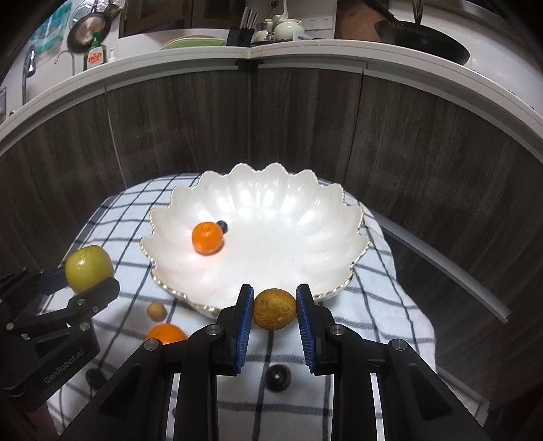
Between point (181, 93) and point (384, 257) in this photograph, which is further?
point (181, 93)

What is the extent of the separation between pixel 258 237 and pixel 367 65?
1.370 ft

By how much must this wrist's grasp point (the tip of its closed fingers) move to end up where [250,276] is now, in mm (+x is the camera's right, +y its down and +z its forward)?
(-30, 18, 127)

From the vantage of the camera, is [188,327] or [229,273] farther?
[229,273]

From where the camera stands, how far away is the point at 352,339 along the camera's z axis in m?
0.066

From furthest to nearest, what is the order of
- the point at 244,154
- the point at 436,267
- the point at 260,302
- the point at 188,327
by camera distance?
1. the point at 244,154
2. the point at 436,267
3. the point at 188,327
4. the point at 260,302

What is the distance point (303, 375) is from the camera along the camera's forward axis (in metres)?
0.169

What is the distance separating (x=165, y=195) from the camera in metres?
0.404

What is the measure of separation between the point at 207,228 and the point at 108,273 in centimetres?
15.5

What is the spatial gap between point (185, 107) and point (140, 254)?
43.5 cm

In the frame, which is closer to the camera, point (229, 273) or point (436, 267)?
point (229, 273)

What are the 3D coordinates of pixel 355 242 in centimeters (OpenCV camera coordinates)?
(9.6, 1.1, 23.5)

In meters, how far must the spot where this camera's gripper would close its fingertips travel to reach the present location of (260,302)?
0.020

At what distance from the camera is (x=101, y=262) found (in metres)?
0.122

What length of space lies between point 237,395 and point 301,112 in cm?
58.7

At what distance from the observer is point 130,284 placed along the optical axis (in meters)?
0.237

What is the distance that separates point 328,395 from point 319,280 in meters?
0.132

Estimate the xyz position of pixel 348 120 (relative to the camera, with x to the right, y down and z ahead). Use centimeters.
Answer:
(16.9, -25.5, 40.4)

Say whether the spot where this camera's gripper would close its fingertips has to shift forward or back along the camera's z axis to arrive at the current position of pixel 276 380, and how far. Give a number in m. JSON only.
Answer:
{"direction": "forward", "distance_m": 0.022}

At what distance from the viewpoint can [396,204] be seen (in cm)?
41.3

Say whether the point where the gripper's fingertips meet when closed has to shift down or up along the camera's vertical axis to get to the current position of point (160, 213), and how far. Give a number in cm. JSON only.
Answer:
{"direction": "up", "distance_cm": 6.4}

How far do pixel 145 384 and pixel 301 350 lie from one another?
0.594 ft

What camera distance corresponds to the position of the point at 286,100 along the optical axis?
1.630 ft

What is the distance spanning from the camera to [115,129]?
0.365 m

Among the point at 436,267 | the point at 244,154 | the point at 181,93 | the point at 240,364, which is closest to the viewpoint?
the point at 240,364

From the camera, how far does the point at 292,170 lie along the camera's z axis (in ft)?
2.009

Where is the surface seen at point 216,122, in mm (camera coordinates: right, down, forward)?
(-180, -345, 571)
